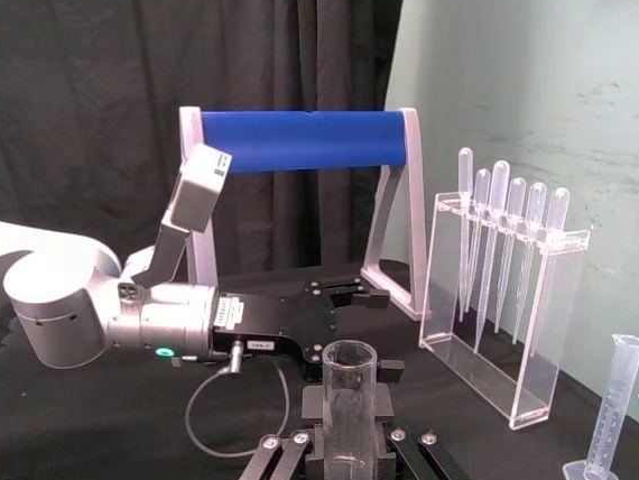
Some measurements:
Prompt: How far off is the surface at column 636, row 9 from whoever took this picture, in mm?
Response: 653 mm

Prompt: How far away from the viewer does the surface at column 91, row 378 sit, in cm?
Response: 47.6 cm

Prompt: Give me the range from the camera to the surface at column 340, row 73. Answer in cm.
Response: 82.3 cm

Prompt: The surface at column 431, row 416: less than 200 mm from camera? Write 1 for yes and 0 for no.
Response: 0

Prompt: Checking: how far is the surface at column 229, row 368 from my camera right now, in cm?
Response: 32.8 cm

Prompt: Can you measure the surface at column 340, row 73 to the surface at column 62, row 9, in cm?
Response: 68.8 cm

